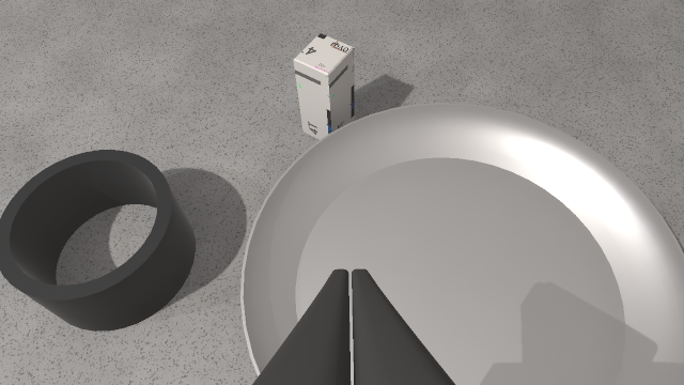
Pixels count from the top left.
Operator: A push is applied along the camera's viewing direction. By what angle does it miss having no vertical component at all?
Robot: 57°.
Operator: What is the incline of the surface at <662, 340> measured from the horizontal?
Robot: 38°.
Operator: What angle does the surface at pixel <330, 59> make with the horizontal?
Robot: 0°.
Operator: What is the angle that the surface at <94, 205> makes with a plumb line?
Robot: 0°.
